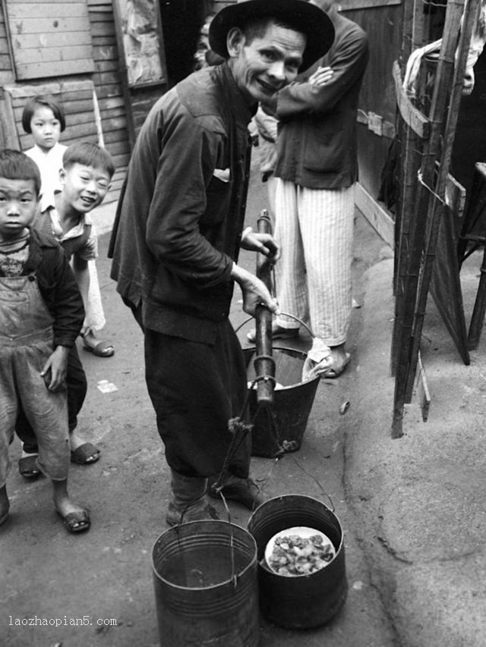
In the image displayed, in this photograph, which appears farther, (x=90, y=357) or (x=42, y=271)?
(x=90, y=357)

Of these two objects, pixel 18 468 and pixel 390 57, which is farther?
pixel 390 57

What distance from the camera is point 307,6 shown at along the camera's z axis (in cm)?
257

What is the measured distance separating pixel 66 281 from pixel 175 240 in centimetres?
98

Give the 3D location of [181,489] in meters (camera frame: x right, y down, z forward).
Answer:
(-0.28, 0.77, 3.32)

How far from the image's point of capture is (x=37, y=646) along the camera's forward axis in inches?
113

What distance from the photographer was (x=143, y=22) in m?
9.73

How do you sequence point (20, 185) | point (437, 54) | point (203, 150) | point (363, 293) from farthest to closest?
1. point (363, 293)
2. point (437, 54)
3. point (20, 185)
4. point (203, 150)

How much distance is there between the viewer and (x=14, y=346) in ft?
10.9

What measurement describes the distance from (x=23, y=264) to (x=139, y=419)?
1669 mm

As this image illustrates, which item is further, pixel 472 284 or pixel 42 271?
pixel 472 284

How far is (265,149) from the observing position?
632 cm

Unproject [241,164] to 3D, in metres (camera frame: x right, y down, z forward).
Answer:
(-0.01, -0.63, 2.83)

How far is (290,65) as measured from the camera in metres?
2.70

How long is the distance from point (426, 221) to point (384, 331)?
190 centimetres

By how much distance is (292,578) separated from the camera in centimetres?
273

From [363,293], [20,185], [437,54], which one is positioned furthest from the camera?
[363,293]

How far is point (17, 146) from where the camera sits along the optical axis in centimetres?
808

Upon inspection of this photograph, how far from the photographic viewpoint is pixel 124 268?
3.06 metres

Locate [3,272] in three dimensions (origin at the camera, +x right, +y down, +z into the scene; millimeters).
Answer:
(-1096, -233, 3264)

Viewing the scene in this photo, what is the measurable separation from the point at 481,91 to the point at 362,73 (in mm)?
1825

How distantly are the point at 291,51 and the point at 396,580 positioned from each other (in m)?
2.18

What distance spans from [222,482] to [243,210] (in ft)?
3.99
